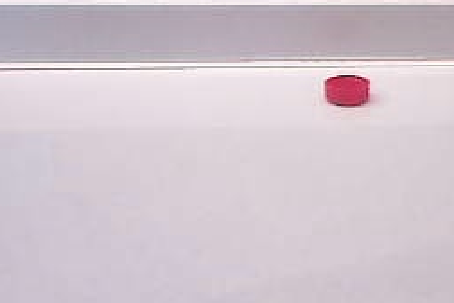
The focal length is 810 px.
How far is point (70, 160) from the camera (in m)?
0.49
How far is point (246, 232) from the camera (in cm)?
41.0
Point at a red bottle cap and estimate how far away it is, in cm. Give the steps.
Position in the image: (347, 90)
Endpoints: (323, 90), (370, 90)
Size in pixels = 370 - 323 = 47 px
Actual size ≈ 3.4 cm
Depth = focal length * actual size / size in pixels = 810 * 3.4 / 47 = 58.6 cm
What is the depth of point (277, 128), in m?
0.54
